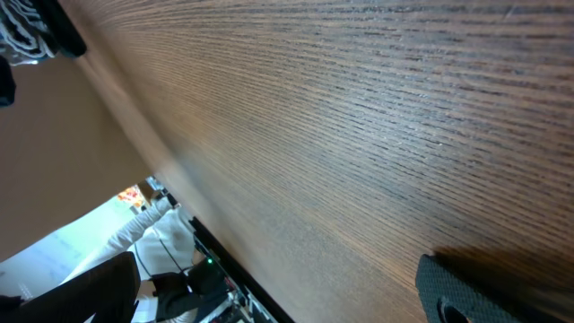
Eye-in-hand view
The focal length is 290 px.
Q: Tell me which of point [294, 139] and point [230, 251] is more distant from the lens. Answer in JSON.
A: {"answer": "point [230, 251]"}
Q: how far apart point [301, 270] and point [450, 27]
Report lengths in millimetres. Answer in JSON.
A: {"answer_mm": 212}
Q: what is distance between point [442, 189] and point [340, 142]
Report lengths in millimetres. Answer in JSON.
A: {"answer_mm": 34}
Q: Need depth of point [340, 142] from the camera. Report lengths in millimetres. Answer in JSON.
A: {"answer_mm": 97}
